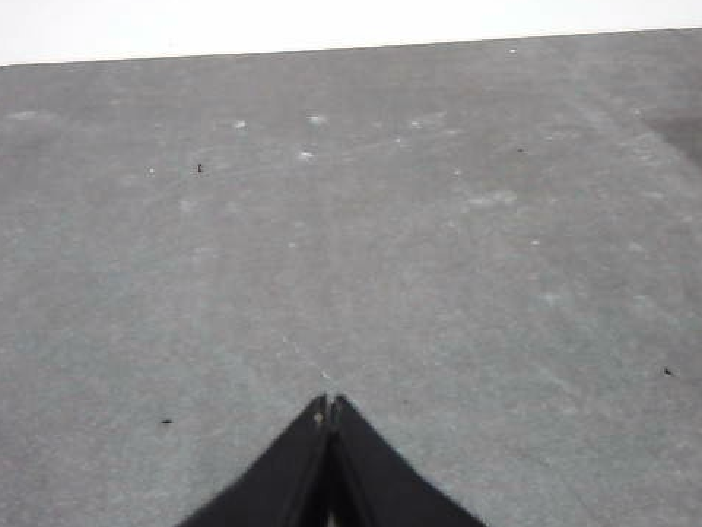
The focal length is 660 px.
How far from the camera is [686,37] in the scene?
73.3 cm

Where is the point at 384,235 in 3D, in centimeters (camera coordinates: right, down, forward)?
(2.0, -1.6, 39.6)

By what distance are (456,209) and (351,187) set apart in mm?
73

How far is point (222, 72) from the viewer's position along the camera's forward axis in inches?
25.92

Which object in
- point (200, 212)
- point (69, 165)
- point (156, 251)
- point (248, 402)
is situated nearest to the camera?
point (248, 402)

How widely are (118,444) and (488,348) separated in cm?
16.7

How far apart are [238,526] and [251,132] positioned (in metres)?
0.476

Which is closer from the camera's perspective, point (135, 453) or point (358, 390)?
point (135, 453)

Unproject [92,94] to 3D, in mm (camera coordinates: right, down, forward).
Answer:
(-237, -156, 609)

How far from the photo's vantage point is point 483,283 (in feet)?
1.160

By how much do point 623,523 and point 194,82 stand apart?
53.9cm

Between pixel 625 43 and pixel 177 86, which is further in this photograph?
pixel 625 43

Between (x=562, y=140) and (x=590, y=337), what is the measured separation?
9.42 inches

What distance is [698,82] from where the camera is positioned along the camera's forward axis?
24.28 inches

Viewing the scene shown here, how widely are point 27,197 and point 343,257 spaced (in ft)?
0.735

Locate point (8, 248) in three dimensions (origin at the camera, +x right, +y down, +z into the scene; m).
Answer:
(-0.200, -0.009, 0.383)

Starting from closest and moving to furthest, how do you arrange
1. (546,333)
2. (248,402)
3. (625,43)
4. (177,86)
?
1. (248,402)
2. (546,333)
3. (177,86)
4. (625,43)

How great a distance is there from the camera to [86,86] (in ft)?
2.051

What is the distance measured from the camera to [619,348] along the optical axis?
0.310m

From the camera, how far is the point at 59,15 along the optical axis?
2.199 ft

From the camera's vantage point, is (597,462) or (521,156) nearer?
(597,462)

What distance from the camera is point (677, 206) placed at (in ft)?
1.389

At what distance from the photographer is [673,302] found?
0.338 m
